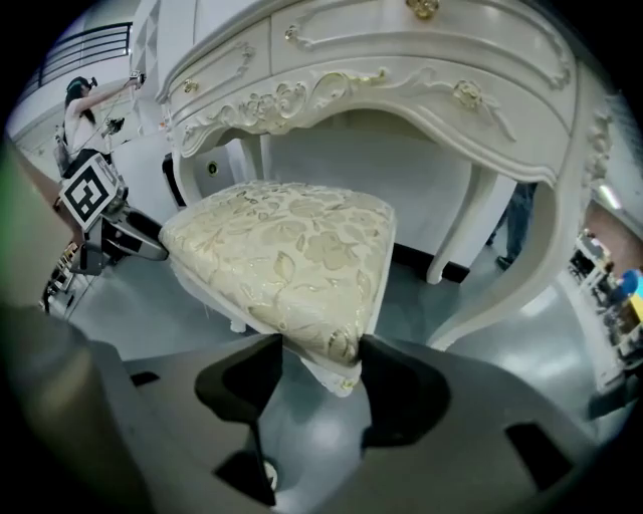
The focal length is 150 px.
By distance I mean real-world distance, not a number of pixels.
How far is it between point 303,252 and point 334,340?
6.3 cm

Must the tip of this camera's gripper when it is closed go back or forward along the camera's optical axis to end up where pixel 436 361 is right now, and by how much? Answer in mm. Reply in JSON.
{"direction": "back", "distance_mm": 62}

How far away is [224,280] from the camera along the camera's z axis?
0.329 feet

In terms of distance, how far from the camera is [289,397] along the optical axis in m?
0.340

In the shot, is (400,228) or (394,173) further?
(400,228)

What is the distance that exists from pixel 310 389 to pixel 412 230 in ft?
2.265

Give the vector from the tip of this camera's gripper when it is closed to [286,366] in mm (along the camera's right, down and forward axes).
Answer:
(-103, 275, 289)

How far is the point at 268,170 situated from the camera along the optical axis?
2.330ft

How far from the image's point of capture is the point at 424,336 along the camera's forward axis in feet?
1.476

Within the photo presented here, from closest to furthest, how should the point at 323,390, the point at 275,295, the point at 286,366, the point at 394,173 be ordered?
the point at 275,295 < the point at 323,390 < the point at 286,366 < the point at 394,173

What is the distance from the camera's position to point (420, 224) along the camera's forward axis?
55.8 cm

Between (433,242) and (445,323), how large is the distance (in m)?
0.398

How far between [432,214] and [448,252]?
161mm

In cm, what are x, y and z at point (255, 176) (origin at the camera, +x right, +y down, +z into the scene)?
(-33.1, -40.4, 65.2)

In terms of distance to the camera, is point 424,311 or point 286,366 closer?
point 286,366

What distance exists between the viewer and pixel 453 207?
1.477ft

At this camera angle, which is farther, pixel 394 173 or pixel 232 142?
pixel 232 142

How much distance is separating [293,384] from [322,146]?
84.8 cm

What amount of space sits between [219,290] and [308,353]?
8.1 cm

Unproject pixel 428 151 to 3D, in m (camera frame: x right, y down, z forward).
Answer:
(0.352, -0.361, 0.384)

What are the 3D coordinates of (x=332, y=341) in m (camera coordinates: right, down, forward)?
(0.005, 0.047, 0.079)

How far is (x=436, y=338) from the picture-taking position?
317mm

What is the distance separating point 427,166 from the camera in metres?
0.417

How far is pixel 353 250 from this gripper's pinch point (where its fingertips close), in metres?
0.067

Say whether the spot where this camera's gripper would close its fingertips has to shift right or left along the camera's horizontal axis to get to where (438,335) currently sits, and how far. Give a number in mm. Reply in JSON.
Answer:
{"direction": "right", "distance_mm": 306}

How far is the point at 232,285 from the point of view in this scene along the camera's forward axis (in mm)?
99

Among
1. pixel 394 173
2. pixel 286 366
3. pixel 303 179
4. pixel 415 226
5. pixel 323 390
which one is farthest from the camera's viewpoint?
pixel 303 179
